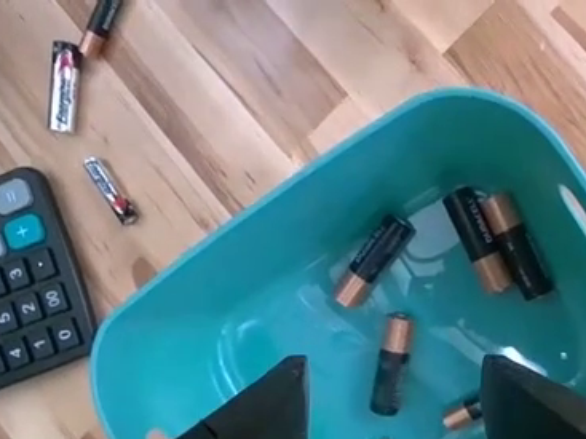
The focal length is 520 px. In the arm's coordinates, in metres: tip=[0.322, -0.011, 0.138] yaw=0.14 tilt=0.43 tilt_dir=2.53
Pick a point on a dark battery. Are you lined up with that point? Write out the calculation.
Dark battery: pixel (508, 229)
Where the gripper would land: (472, 307)
Error right in the image ≈ 0.017 m
Error up in the image ≈ 0.036 m
Image right, in the arm's axes = (cos(yaw), sin(yaw)) = (cos(0.14), sin(0.14)) = (0.990, 0.140)
Image up, in the arm's axes = (-sin(yaw), cos(yaw)) = (-0.140, 0.990)
Move = error right · image right + error up · image up = 0.017 · (0.990, 0.140) + 0.036 · (-0.140, 0.990) = (0.012, 0.038) m
Target = tip + move = (0.322, -0.011) + (0.012, 0.038) = (0.334, 0.027) m
Length of the move = √(0.012² + 0.038²) = 0.040 m
Lined up (within 0.02 m)? 0.040 ≥ 0.02, so no
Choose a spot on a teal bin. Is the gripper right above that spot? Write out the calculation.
Teal bin: pixel (238, 310)
Where the gripper would land: (472, 307)
Error right in the image ≈ -0.120 m
Error up in the image ≈ -0.005 m
Image right, in the arm's axes = (cos(yaw), sin(yaw)) = (cos(0.14), sin(0.14)) = (0.990, 0.140)
Image up, in the arm's axes = (-sin(yaw), cos(yaw)) = (-0.140, 0.990)
Move = error right · image right + error up · image up = -0.120 · (0.990, 0.140) + (-0.005) · (-0.140, 0.990) = (-0.118, -0.022) m
Target = tip + move = (0.322, -0.011) + (-0.118, -0.022) = (0.204, -0.033) m
Length of the move = √((-0.118)² + (-0.022)²) = 0.120 m
Lined up (within 0.02 m)? 0.120 ≥ 0.02, so no
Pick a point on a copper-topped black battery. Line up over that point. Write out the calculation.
Copper-topped black battery: pixel (462, 206)
Where the gripper would land: (472, 307)
Error right in the image ≈ -0.004 m
Error up in the image ≈ 0.046 m
Image right, in the arm's axes = (cos(yaw), sin(yaw)) = (cos(0.14), sin(0.14)) = (0.990, 0.140)
Image up, in the arm's axes = (-sin(yaw), cos(yaw)) = (-0.140, 0.990)
Move = error right · image right + error up · image up = -0.004 · (0.990, 0.140) + 0.046 · (-0.140, 0.990) = (-0.010, 0.045) m
Target = tip + move = (0.322, -0.011) + (-0.010, 0.045) = (0.312, 0.034) m
Length of the move = √((-0.010)² + 0.045²) = 0.046 m
Lined up already (within 0.02 m)? 0.046 ≥ 0.02, so no
